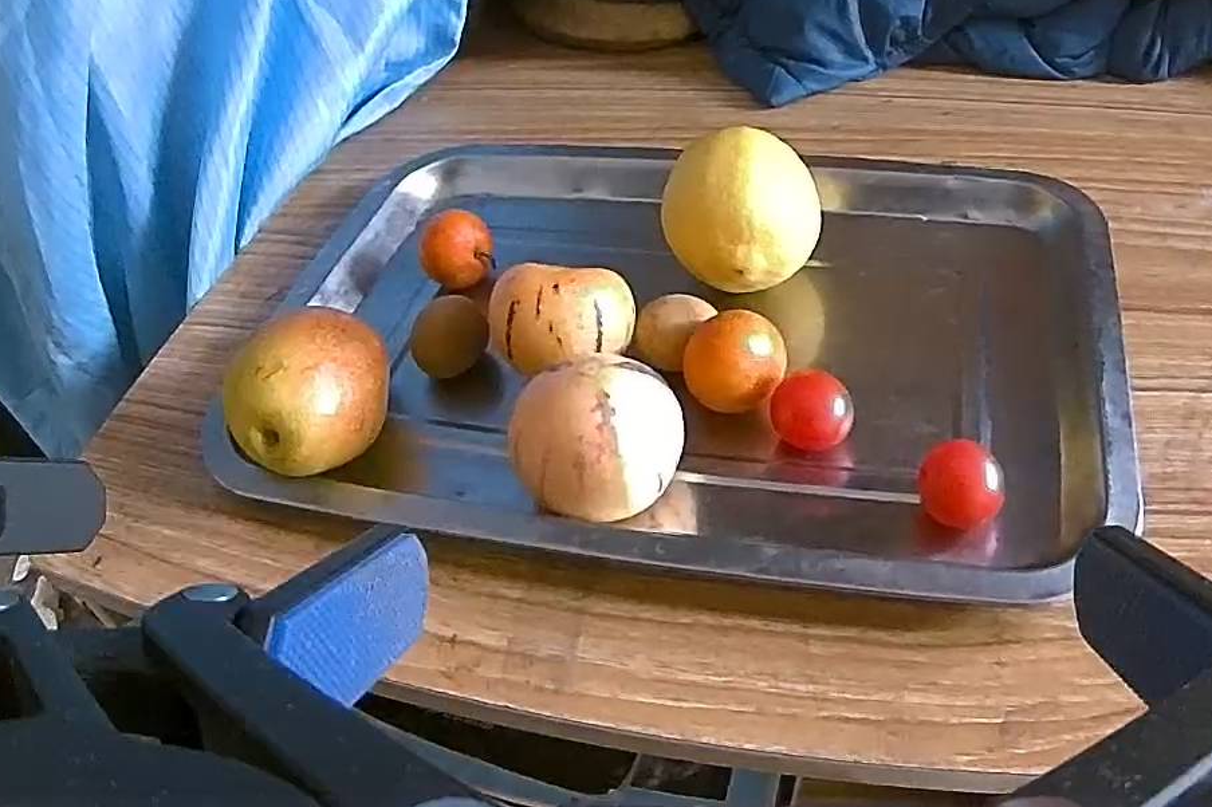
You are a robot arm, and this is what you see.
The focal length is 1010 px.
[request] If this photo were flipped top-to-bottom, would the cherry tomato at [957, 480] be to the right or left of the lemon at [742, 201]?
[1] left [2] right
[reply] 2
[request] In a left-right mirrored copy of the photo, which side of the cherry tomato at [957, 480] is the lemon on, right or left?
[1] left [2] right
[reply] 2
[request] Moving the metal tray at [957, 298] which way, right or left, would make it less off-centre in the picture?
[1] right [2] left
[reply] 2
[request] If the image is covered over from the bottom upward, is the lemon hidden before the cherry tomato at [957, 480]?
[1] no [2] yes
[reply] 1
